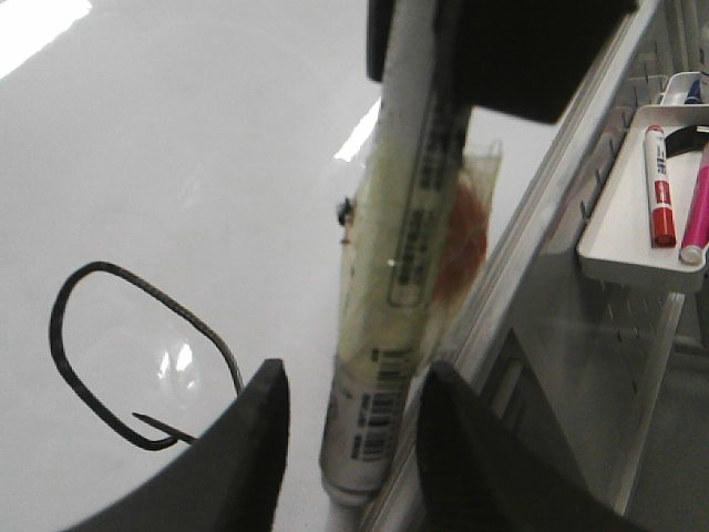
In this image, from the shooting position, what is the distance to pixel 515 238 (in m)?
0.270

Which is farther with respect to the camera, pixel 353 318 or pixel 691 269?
pixel 691 269

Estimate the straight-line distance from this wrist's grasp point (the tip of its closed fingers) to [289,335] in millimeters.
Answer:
100

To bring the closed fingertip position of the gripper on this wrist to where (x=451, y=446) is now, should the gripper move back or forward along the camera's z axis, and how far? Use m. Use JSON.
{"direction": "back", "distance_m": 0.028}

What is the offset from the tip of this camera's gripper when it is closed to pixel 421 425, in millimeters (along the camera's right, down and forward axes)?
(14, 3, -6)

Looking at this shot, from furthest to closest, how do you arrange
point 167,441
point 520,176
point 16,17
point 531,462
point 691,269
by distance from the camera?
point 691,269 > point 520,176 > point 16,17 > point 167,441 > point 531,462

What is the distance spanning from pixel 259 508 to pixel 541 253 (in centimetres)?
22.2

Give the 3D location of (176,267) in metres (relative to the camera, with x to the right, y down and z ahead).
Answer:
(-0.067, 0.009, 0.205)

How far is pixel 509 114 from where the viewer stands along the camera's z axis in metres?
0.084

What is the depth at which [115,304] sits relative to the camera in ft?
0.635

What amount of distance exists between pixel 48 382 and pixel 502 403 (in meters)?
0.260

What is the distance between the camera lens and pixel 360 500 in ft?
0.358

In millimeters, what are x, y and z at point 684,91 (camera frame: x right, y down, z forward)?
(359, -166, 601)

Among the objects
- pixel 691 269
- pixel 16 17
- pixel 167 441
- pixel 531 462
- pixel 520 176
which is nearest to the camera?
pixel 531 462

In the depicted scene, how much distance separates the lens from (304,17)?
0.263 meters

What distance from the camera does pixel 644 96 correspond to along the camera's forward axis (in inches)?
21.50

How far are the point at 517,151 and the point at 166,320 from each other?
0.196m

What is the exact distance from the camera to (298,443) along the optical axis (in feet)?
0.663

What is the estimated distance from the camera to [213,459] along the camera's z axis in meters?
0.075

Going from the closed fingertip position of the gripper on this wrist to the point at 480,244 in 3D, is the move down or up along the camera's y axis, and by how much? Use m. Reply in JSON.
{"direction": "up", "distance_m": 0.033}

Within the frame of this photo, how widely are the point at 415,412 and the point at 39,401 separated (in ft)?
0.410

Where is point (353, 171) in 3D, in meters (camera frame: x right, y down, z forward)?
(0.000, -0.033, 0.248)

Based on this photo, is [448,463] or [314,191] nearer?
[448,463]

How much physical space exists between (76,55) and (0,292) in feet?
0.317

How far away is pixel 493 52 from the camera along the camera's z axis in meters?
0.078

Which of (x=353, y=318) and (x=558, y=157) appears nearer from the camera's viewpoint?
(x=353, y=318)

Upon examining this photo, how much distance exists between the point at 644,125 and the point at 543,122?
0.500 meters
